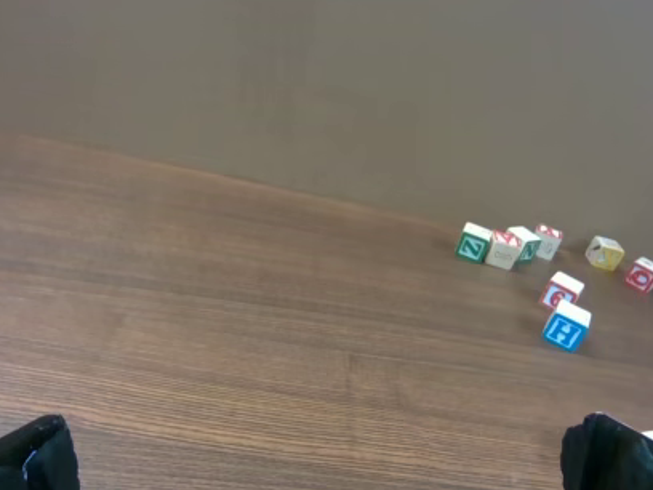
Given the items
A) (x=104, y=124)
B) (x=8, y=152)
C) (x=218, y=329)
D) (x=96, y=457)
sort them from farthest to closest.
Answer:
(x=104, y=124), (x=8, y=152), (x=218, y=329), (x=96, y=457)

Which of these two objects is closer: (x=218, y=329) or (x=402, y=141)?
(x=218, y=329)

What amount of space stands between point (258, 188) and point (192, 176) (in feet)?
0.243

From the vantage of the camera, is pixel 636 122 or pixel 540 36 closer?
pixel 540 36

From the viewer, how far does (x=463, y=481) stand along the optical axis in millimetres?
306

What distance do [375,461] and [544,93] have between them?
0.457m

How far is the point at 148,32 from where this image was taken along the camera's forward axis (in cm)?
53.4

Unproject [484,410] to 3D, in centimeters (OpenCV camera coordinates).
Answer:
(11.2, 11.8, 36.5)

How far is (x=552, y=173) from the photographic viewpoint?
2.052 ft

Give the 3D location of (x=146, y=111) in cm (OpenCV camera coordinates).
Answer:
(-19.7, -14.6, 57.1)

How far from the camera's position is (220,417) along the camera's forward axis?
0.992ft

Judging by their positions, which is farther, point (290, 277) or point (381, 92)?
point (381, 92)

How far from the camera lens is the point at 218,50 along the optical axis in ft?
1.784

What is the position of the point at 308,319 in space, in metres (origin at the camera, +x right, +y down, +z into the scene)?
(-0.014, 0.058, 0.407)

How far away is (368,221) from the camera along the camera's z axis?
59.5 centimetres

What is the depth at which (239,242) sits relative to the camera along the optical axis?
48.5 cm

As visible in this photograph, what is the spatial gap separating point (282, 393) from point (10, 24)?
47.1 cm

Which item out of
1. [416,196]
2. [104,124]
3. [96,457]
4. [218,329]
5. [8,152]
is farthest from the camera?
[416,196]

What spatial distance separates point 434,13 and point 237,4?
199 millimetres

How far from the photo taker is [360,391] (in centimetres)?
35.1

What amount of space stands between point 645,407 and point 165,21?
0.565 metres

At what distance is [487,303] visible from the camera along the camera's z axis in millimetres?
499

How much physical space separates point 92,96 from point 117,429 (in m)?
0.409
